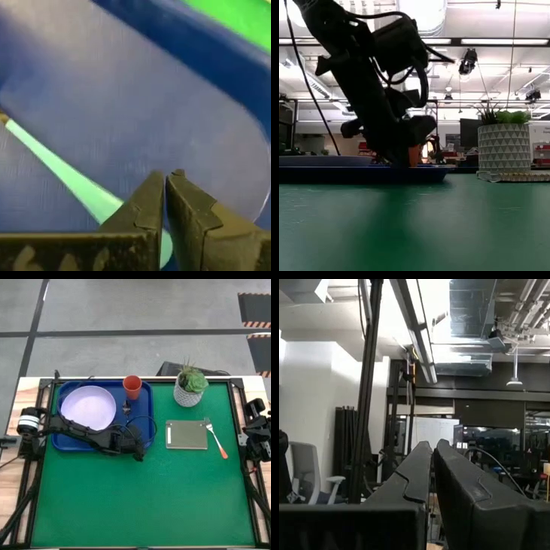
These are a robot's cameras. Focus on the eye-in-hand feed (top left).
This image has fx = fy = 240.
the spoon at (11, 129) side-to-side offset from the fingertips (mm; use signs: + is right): -88
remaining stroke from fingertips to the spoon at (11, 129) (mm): 41
